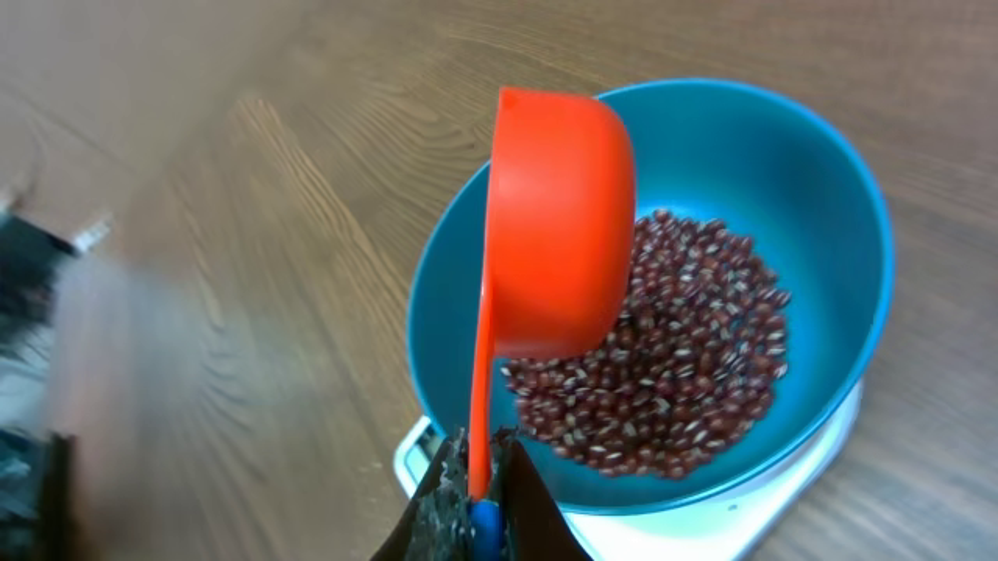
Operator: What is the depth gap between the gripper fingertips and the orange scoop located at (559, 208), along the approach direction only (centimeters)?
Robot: Roughly 2.5 cm.
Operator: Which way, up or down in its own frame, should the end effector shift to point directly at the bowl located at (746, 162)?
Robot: Up.
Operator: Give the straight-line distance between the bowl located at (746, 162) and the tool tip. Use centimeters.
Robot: Roughly 17.1 cm.
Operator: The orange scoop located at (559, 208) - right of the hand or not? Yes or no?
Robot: Yes.
